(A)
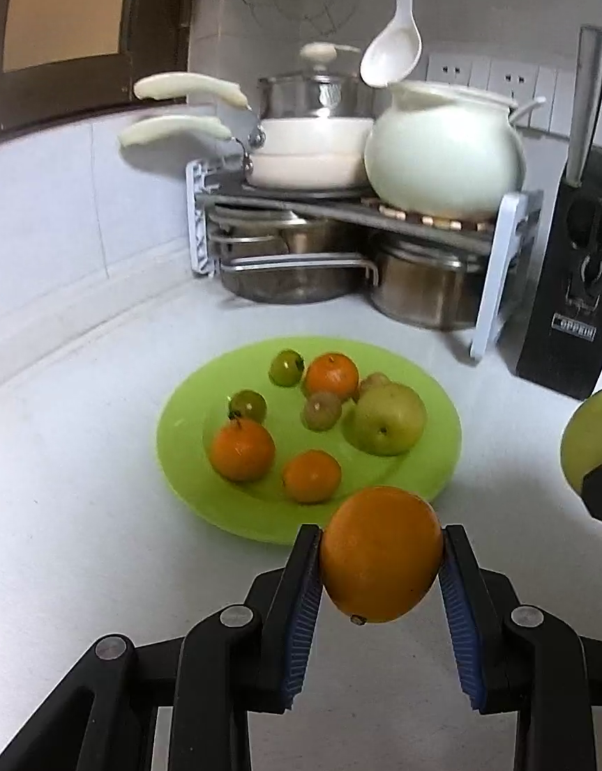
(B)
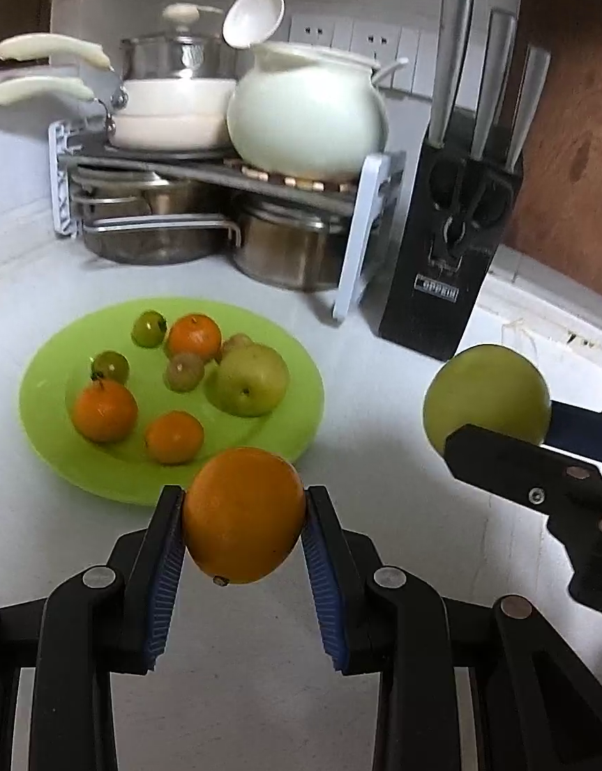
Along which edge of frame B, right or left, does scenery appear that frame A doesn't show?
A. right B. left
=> A
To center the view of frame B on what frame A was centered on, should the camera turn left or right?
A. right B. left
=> B
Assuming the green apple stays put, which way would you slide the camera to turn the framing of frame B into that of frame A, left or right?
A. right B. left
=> B
